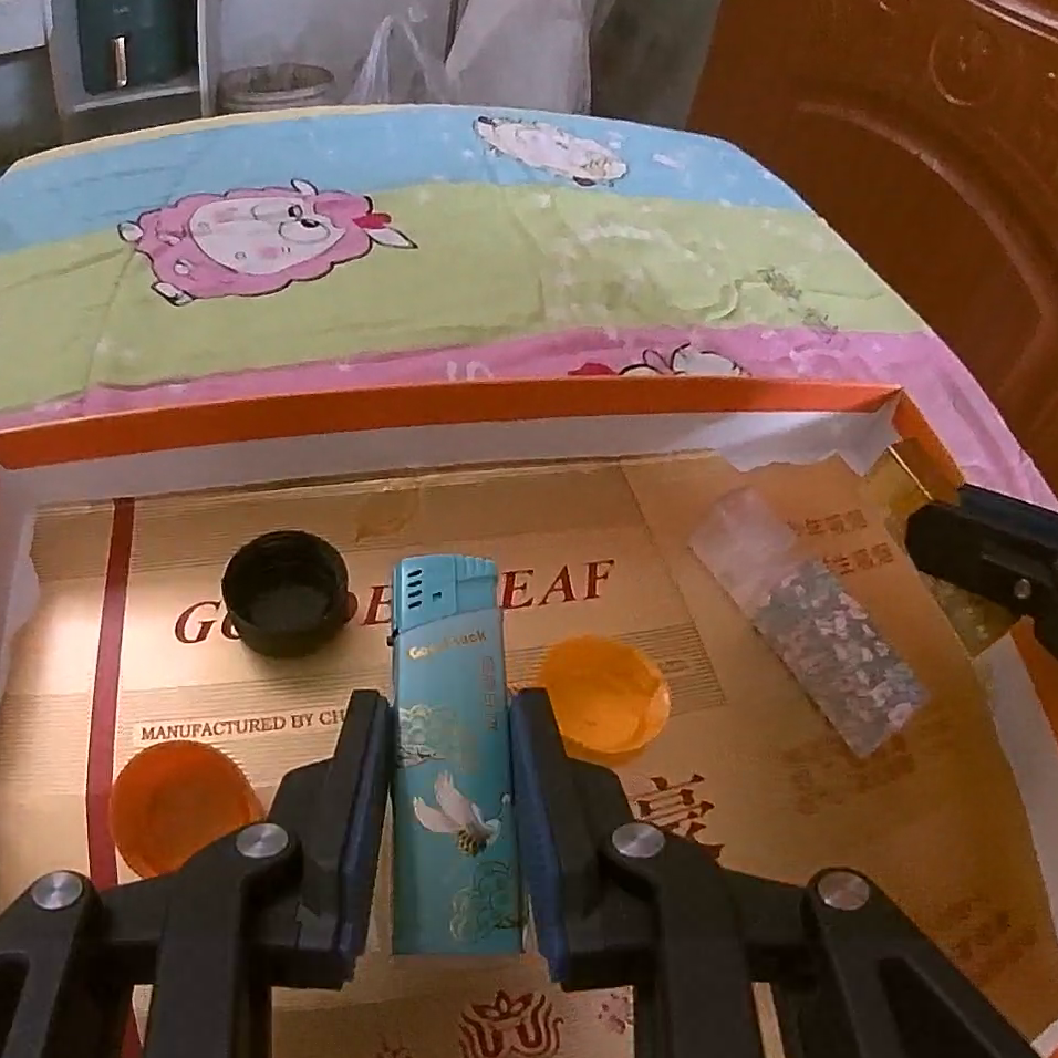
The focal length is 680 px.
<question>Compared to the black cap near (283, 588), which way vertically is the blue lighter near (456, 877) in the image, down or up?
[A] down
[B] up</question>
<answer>[A]</answer>
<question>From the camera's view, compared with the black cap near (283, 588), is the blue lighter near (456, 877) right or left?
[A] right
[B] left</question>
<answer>[A]</answer>
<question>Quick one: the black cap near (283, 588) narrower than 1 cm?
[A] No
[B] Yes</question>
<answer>[A]</answer>
